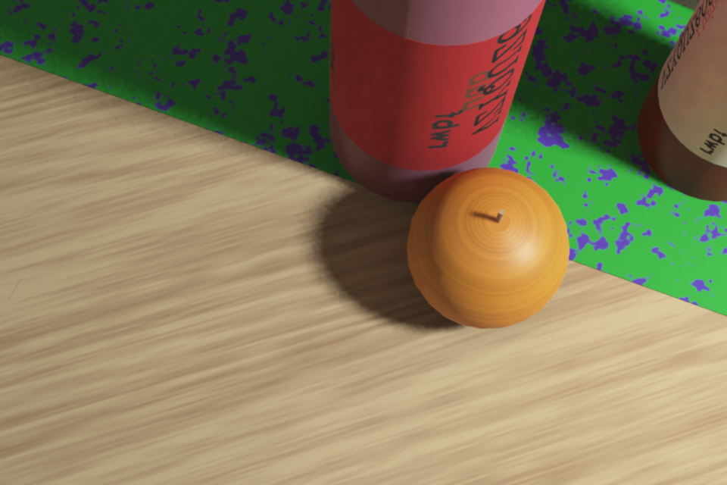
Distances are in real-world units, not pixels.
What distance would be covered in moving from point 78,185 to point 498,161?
21.4 centimetres

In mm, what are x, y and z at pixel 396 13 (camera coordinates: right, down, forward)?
(12, -84, 422)

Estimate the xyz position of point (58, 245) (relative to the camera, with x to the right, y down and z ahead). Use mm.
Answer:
(-150, 2, 565)

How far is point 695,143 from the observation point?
542 mm

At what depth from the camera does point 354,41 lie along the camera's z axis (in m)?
0.463

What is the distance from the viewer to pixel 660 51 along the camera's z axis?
2.017 ft

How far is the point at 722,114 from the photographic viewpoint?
51.2cm

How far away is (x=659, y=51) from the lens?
0.615 metres

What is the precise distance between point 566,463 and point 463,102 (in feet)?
0.588

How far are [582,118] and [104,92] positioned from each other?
0.250 metres

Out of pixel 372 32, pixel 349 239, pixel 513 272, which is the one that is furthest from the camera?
pixel 349 239

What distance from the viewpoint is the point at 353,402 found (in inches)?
21.36

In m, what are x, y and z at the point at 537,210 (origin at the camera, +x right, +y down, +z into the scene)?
(0.077, -0.014, 0.509)

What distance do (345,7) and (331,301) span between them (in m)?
0.163

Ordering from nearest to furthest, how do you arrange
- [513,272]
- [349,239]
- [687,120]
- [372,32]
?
1. [372,32]
2. [513,272]
3. [687,120]
4. [349,239]

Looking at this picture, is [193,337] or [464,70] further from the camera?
[193,337]

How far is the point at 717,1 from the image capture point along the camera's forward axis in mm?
476

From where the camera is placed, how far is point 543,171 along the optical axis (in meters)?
0.587

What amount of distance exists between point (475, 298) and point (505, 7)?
0.463ft

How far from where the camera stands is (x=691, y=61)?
512mm

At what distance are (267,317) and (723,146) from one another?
0.753 feet

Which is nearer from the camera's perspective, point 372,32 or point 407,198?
point 372,32
